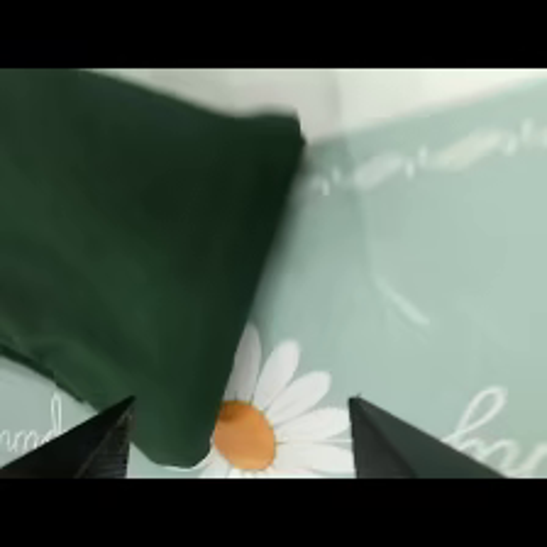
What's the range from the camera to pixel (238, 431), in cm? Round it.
From where the picture was taken, pixel (238, 431) is about 29 cm away.
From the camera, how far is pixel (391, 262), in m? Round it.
From the viewpoint of this photo, pixel (391, 262) is 0.22 m away.
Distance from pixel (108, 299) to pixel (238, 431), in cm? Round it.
distance from pixel (238, 431) to pixel (108, 299) is roughly 10 cm
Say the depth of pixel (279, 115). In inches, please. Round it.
Measured from the camera, pixel (279, 115) is 9 in away.
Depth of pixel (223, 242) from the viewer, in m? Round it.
From where the picture was taken, pixel (223, 242) is about 0.26 m away.
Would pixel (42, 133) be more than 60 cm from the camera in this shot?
no
